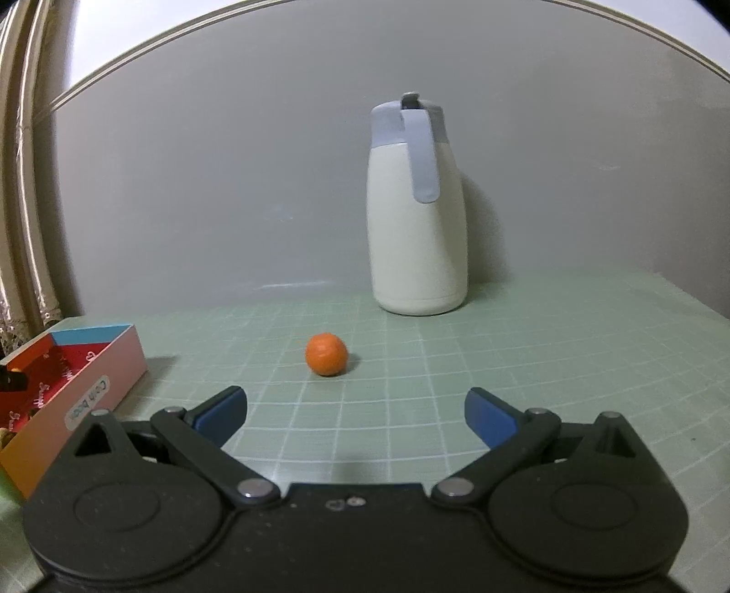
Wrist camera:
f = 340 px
Give me the width of the tall white thermos jug located at (416, 217), please. [cm]
Around 12.1cm across.

To grasp the small orange located at (325, 353), what opening width is needed? [cm]
Close to 4.0cm.

What's the z-distance of the grey-blue lid located at (388, 128) from the camera? [cm]
Roughly 36.1cm from the viewpoint.

